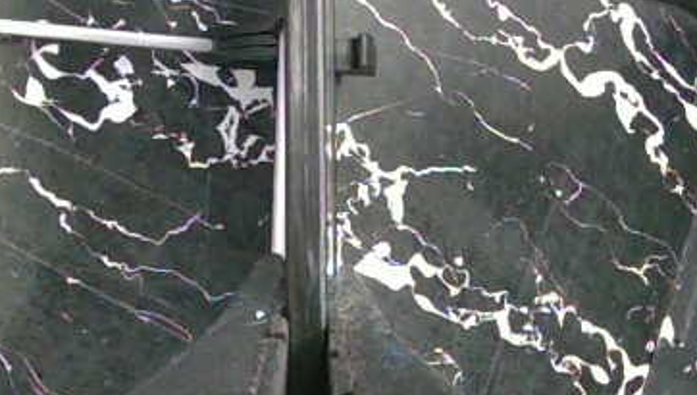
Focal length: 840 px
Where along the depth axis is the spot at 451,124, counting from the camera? Somewhere near 0.385 m.
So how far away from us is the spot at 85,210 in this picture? Looks like 0.292 m.
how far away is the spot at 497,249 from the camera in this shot 0.398 m or so.
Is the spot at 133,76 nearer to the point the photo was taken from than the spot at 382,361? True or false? False.
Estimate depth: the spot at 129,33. Maybe 0.300 m.
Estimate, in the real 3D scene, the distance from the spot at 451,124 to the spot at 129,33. The distance is about 0.155 m.
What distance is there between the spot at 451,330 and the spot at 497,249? Close to 0.046 m.
